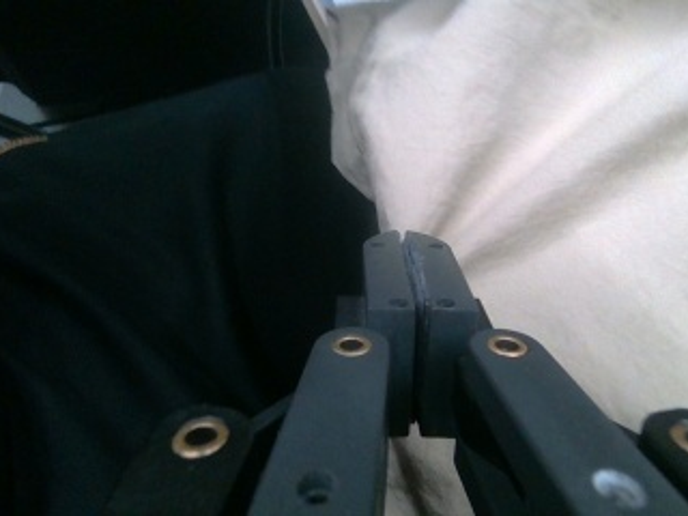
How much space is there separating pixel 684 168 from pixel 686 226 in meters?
0.024

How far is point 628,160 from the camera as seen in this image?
5.76 inches

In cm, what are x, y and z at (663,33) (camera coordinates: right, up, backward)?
(11.7, 8.3, -16.5)

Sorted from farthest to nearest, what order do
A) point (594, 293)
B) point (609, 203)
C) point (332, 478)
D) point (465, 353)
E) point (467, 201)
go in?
point (467, 201) > point (609, 203) > point (594, 293) > point (465, 353) > point (332, 478)

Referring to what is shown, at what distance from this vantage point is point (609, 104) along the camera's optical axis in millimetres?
157

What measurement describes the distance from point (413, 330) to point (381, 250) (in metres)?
0.029

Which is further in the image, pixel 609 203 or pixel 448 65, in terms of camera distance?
pixel 448 65

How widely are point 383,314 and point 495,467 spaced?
0.028 meters

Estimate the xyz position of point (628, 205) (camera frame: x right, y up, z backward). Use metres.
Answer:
(0.085, 0.016, -0.135)

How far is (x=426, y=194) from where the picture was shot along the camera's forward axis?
15.7 cm

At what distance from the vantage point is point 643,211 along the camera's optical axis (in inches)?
5.18

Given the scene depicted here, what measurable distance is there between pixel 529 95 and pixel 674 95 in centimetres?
4.5

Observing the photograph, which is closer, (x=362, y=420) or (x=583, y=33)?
(x=362, y=420)

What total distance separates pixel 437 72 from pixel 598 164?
0.068 metres

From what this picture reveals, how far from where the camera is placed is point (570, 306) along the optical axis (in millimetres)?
117

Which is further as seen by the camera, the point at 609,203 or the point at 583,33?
the point at 583,33

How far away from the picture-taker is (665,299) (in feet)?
0.388

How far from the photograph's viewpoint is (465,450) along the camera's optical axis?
7.4 centimetres

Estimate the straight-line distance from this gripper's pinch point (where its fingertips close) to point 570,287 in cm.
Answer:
4.7

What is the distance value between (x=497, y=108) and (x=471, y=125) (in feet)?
0.039

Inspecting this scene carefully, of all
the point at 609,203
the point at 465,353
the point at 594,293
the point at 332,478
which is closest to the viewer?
the point at 332,478

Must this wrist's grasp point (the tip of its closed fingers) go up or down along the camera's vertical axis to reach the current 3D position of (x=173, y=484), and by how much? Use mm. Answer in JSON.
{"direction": "down", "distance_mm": 17}

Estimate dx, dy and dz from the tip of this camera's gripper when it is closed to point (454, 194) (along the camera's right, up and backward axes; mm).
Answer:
(24, 28, -45)

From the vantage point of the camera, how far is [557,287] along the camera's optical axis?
0.406 feet

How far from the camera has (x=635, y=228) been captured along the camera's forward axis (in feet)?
0.411

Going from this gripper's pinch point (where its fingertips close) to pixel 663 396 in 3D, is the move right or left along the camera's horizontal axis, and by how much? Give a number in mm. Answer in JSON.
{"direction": "right", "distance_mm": 52}

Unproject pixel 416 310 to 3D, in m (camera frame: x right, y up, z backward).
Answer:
(0.013, -0.009, -0.082)
